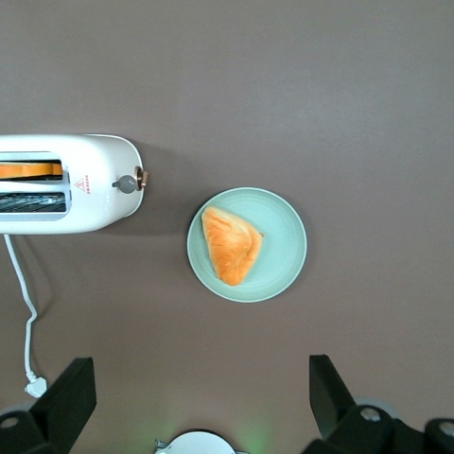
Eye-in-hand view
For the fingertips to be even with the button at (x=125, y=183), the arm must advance 13.3 in.
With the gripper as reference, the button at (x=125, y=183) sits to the left.
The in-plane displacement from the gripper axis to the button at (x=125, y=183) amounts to 5.0 in left and 2.7 in up.
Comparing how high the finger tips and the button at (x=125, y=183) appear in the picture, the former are lower.
